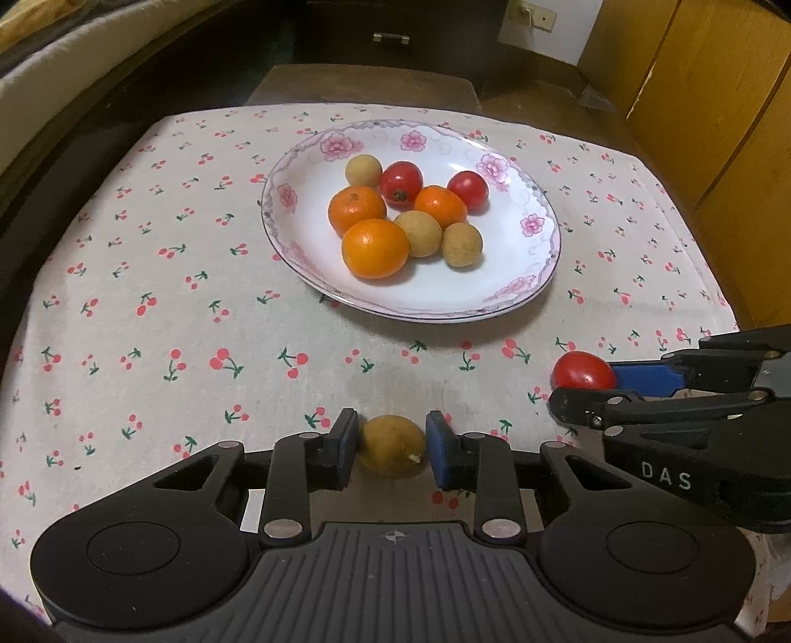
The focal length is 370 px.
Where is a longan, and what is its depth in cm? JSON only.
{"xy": [389, 446], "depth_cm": 14.3}
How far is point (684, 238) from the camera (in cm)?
29.3
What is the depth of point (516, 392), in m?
0.20
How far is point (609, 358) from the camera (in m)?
0.21
